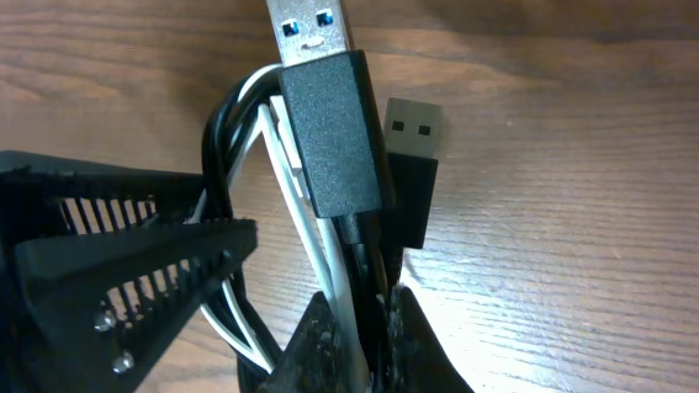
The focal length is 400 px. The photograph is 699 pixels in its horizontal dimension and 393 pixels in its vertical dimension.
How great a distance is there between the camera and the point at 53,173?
0.147 metres

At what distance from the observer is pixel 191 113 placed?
0.270 m

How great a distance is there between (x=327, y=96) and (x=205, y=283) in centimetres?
9.8

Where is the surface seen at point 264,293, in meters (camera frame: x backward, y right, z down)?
(-0.261, -0.055, 0.063)

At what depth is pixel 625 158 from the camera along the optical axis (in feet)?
0.604

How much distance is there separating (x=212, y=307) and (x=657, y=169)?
0.671 feet

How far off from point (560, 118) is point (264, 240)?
0.600 ft

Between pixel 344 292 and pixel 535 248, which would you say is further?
pixel 535 248

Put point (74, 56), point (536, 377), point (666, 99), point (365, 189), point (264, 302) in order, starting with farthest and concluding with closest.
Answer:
point (74, 56), point (264, 302), point (536, 377), point (666, 99), point (365, 189)

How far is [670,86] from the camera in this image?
0.176 metres

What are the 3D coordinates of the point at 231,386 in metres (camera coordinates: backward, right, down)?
(-0.277, -0.081, 0.131)

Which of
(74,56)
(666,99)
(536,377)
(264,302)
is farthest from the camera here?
(74,56)

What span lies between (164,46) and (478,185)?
22.8cm

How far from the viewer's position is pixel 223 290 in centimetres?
15.8

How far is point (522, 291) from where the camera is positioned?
20.5 centimetres

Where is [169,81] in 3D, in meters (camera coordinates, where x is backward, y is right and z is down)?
(-0.274, -0.124, -0.079)

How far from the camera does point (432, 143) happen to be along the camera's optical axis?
21.3 cm

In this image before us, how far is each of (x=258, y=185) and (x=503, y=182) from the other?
0.481ft

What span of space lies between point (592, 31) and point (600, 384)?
0.563 feet

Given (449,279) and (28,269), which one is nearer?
(28,269)

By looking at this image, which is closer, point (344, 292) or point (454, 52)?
point (344, 292)

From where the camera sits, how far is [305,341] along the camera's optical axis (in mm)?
70

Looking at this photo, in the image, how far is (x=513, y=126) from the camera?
200mm
